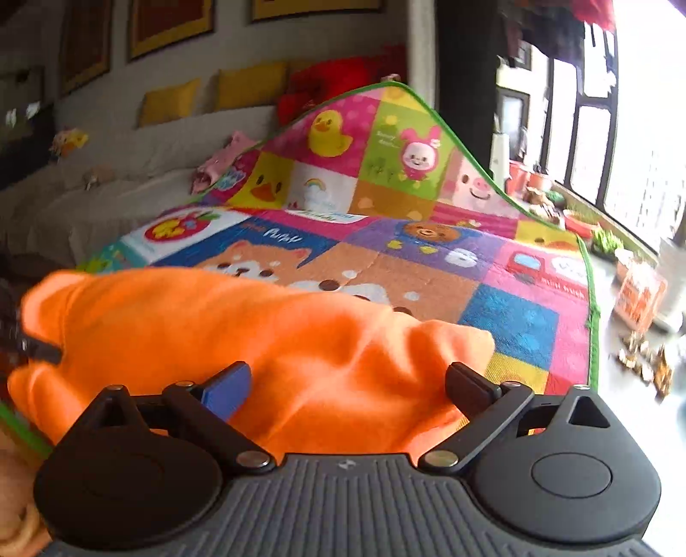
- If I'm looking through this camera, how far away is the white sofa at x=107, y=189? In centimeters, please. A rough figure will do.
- Depth: 122 cm.
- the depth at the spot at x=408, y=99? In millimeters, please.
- 621 mm or so.
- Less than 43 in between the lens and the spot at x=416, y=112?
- Yes
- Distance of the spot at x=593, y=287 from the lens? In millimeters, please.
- Looks like 326 mm.
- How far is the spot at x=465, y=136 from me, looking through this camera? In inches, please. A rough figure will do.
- That's 43 in.
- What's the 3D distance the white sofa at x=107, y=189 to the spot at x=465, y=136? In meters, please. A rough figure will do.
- 1.68 m or so.
